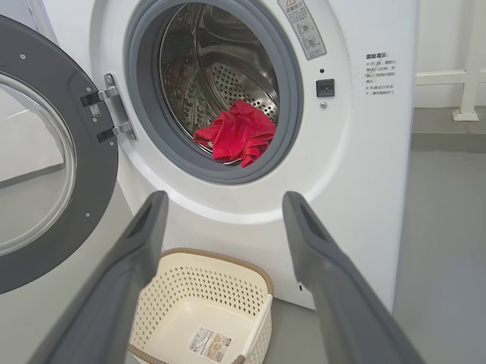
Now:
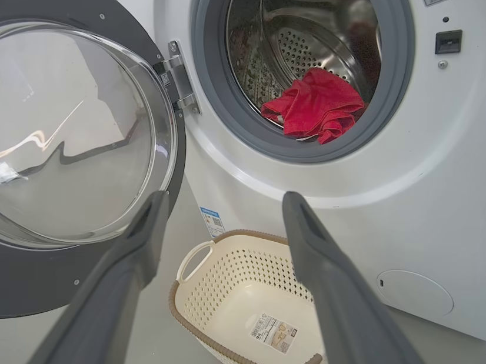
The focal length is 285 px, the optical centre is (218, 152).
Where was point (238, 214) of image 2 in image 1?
[173, 233]
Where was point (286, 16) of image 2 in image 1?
[217, 52]
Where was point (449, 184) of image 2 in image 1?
[337, 199]
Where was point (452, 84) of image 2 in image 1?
[331, 120]
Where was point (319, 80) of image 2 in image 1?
[243, 112]
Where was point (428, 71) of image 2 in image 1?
[314, 109]
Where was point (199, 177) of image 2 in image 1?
[136, 197]
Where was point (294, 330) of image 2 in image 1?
[228, 339]
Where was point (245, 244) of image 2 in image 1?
[183, 262]
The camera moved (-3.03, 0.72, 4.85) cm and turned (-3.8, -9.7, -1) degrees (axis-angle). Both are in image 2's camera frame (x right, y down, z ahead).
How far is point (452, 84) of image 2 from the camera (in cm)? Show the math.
Same point in image 1: (331, 120)
Lens distortion: too large to triangulate
Estimated depth ≈ 27.0 cm
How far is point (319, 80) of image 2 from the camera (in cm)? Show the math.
Same point in image 1: (243, 112)
Lens distortion: small
With the camera's turn undone = (243, 112) rotated by (3.8, 9.7, 1) degrees = (294, 92)
Disparity in x = 294 − 319 = -25 px
Pixels from centre = 294 − 218 = 76 px
Depth = (focal length × move right − pixels from centre × move ahead) / disparity = (285 × (-3.03) − 76 × 4.85) / (-25) = (-863.55 − 368.6) / (-25) = -1232.15 / (-25) = 49.3 cm
